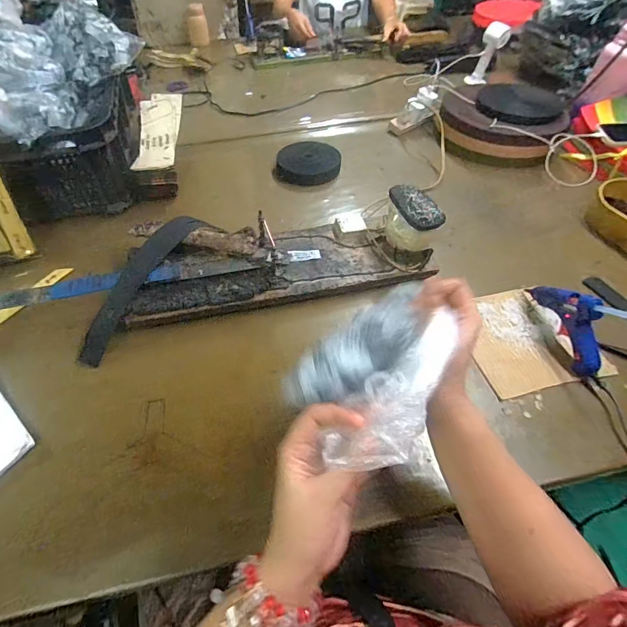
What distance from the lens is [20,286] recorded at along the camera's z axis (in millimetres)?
637

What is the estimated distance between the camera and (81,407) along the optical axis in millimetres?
469

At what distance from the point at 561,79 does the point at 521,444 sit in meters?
1.025

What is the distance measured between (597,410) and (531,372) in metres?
0.078

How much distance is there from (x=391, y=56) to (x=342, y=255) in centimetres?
103.7

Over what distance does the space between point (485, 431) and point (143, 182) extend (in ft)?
2.336

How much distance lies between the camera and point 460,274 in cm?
70.1

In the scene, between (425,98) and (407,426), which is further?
(425,98)

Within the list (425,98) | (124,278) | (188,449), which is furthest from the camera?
(425,98)

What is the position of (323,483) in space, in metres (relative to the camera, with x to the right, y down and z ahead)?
(0.004, 0.125, 0.298)

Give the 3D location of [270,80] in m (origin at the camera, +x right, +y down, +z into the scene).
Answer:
(-0.138, -0.739, 1.080)

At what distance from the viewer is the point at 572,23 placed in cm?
91.5

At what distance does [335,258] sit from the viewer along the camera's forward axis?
62.8 cm

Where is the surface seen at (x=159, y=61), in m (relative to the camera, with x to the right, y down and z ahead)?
(-0.529, -0.867, 1.118)

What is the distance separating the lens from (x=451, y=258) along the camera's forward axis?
69.9cm

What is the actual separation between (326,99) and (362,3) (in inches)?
27.73

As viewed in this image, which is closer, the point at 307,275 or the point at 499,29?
the point at 307,275

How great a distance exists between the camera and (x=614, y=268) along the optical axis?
68.8 cm

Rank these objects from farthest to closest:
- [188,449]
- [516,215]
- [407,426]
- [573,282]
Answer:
[516,215] > [573,282] > [188,449] > [407,426]

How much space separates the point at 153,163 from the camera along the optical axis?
70.6 cm

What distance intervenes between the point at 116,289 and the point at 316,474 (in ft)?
1.313

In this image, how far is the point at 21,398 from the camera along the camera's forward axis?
46.5cm
